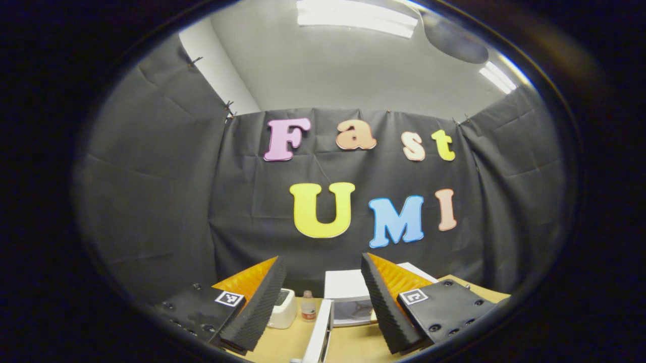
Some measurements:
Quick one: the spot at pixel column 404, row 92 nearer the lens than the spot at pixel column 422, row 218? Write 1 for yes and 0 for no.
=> 0
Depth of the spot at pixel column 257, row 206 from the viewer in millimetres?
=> The photo places the spot at pixel column 257, row 206 at a depth of 839 mm.
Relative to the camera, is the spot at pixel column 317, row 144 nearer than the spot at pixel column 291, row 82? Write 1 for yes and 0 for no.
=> 1
